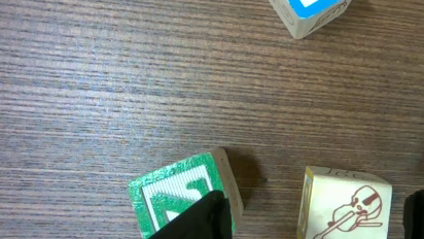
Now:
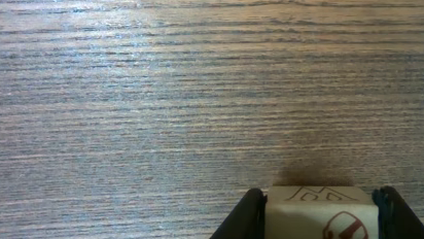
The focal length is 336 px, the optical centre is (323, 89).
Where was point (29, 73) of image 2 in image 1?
out of view
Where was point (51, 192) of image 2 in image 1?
out of view
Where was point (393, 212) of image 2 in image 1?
on the gripper
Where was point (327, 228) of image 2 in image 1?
moved
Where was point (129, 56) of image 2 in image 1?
out of view
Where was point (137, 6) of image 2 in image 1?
out of view
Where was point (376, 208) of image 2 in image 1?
on the gripper
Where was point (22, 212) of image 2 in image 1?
out of view
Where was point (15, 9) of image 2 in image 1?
out of view
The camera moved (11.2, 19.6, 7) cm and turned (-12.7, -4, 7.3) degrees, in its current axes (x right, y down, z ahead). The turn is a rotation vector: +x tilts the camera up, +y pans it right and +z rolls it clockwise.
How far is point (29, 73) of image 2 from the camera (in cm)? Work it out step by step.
Same point in image 1: out of view, so can't triangulate
Depth ≈ 10.7 cm
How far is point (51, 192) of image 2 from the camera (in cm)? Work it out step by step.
Same point in image 1: out of view, so can't triangulate
Depth ≈ 11.0 cm
